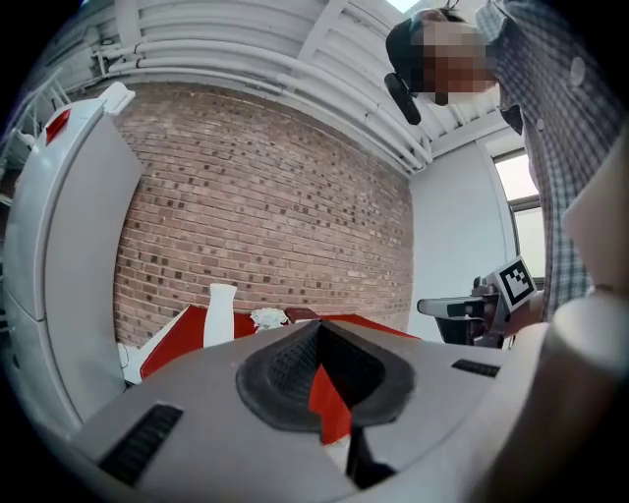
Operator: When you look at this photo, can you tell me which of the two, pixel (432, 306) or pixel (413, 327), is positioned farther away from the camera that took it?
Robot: pixel (413, 327)
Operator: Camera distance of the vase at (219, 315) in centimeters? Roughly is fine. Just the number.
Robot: 36
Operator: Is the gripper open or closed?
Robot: It looks closed
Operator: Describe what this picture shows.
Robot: A fisheye view from a gripper shows a room with a brick wall, a white fridge on the left, a white vase-like object on a red surface, and a person in a checked shirt on the right holding a device with a black-and-white marker.
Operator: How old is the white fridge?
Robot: Can't tell from the photo
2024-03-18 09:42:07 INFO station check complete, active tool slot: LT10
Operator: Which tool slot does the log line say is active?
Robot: LT10
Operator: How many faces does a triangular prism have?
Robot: Five
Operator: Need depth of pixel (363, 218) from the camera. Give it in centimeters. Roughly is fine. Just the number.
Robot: 133
